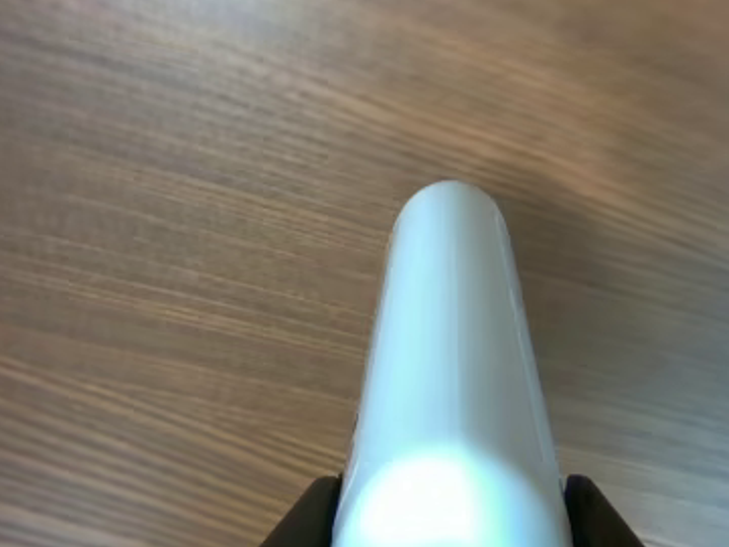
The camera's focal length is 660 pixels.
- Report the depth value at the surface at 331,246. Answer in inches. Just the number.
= 9.0
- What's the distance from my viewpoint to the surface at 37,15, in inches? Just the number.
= 8.4
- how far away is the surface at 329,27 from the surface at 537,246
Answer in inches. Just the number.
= 3.8
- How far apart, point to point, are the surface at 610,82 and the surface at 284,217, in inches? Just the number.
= 4.5
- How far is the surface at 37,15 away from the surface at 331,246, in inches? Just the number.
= 4.4
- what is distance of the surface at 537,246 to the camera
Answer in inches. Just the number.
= 8.6
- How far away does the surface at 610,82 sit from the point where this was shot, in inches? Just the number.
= 7.7
